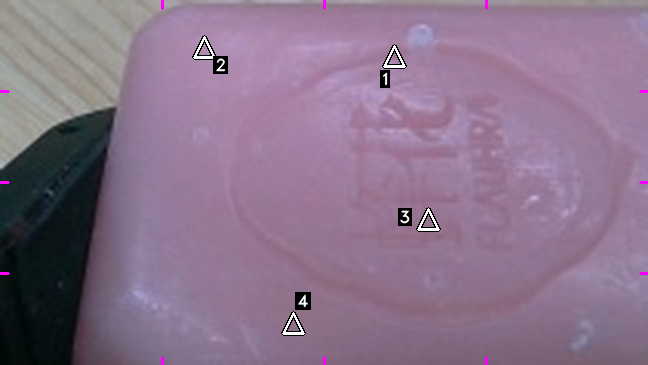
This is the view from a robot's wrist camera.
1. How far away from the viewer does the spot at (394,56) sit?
0.08 m.
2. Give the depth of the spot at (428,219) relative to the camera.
0.07 m.
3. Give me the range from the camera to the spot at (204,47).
0.09 m.
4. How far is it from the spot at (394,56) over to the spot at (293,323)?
0.03 m.
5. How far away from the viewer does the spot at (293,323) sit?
0.07 m.
